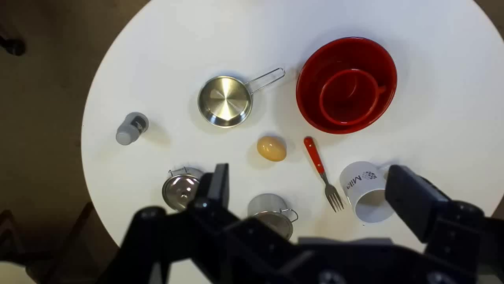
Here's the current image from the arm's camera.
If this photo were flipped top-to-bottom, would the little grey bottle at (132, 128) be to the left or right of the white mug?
Left
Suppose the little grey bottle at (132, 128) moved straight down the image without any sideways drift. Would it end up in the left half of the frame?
Yes
